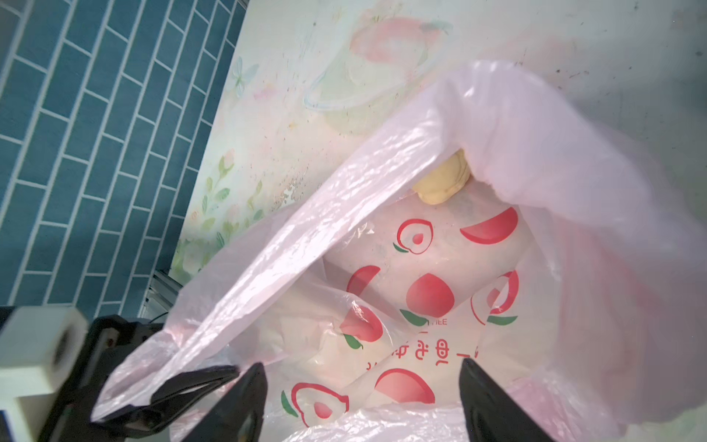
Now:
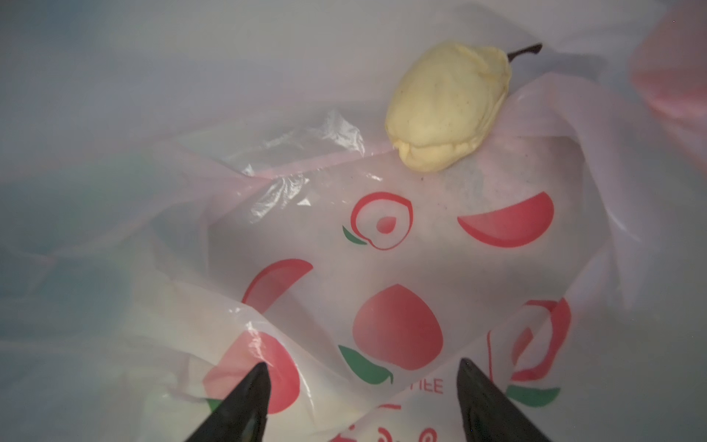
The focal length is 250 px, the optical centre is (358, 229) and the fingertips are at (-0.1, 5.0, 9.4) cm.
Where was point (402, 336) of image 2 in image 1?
[432, 300]
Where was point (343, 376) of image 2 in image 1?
[404, 324]
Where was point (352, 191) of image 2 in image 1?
[395, 221]
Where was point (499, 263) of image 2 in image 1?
[486, 253]
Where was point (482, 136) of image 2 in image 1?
[463, 181]
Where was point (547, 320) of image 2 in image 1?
[507, 282]
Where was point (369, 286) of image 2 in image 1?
[412, 276]
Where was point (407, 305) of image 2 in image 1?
[434, 283]
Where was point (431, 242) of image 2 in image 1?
[445, 246]
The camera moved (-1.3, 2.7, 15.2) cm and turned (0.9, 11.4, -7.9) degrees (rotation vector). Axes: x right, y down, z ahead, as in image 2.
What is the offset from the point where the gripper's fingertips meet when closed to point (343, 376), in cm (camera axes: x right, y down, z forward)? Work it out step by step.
In image 1: (404, 324)
Lens distortion: small
With the camera's turn undone = (404, 324) rotated by (-0.9, -11.4, 7.9) degrees = (340, 329)
Disparity in y = 329 - 376 = -47 px
Pixels from centre = 329 - 229 = 100 px
Depth = (focal length · move down - pixels from centre · move ahead) / disparity = (250 · 2.7 - 100 · 15.2) / (-47) = (675 - 1520) / (-47) = -845 / (-47) = 18.0 cm
Right of the camera ≈ -1.1 cm
Down from the camera ≈ 9.9 cm
Offset = (right, down, depth) - fingertips = (-1.1, 9.9, 18.0) - (-0.1, 5.0, 9.4) = (-1.0, 4.9, 8.6) cm
Between the fingers? no
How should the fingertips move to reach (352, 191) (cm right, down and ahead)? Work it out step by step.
In image 1: (395, 221)
Lens distortion: small, but non-square pixels can throw off triangulation
Estimated depth ≈ 21.4 cm
Right of the camera ≈ -0.5 cm
Down from the camera ≈ -3.0 cm
Offset = (right, down, depth) - fingertips = (-0.5, -3.0, 21.4) - (-0.1, 5.0, 9.4) = (-0.4, -8.0, 12.0) cm
Between the fingers? no
